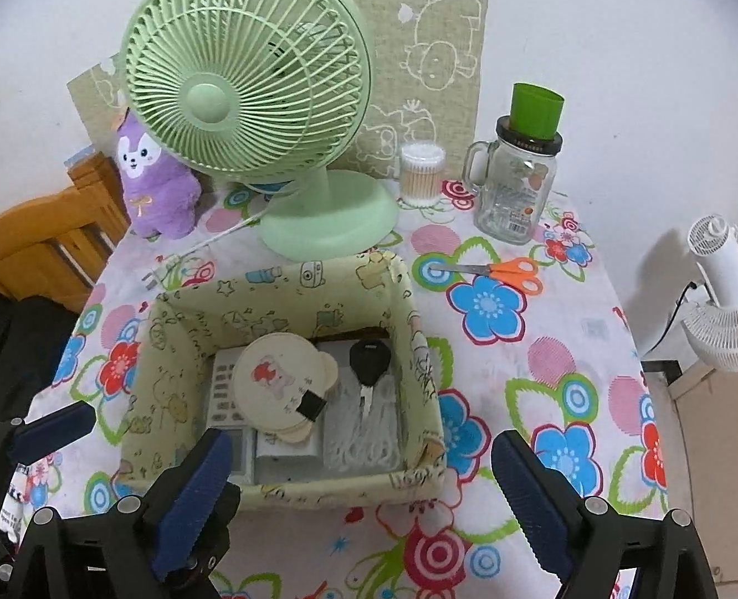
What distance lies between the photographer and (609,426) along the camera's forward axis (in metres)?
0.243

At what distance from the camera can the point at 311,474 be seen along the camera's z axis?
0.754ft

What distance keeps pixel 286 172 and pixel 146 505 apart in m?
0.278

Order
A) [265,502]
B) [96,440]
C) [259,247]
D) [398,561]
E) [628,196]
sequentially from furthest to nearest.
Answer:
[628,196], [259,247], [96,440], [398,561], [265,502]

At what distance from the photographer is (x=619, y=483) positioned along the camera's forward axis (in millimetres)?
209

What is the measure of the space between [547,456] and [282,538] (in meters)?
0.225

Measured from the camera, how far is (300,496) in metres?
0.146

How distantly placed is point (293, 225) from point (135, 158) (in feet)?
0.817

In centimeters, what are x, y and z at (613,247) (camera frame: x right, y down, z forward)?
(48.7, -12.0, 55.3)

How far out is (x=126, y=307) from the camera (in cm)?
36.1

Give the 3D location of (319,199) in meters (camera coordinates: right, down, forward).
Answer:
(-0.058, -0.120, 0.392)

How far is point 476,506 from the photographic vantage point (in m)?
0.216

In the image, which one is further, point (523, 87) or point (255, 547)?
point (523, 87)

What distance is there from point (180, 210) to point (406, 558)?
1.569 ft

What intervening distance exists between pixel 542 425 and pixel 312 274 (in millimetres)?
227

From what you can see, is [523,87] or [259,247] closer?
[523,87]

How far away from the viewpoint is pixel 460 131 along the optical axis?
42.3 cm

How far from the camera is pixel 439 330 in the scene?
0.317 metres

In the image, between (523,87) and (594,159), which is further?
(594,159)

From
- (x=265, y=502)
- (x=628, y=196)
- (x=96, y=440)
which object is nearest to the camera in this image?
(x=265, y=502)

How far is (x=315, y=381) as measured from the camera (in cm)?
23.0

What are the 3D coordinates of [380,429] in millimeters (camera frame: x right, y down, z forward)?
(9, 95, 237)

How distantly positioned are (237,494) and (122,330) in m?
0.343
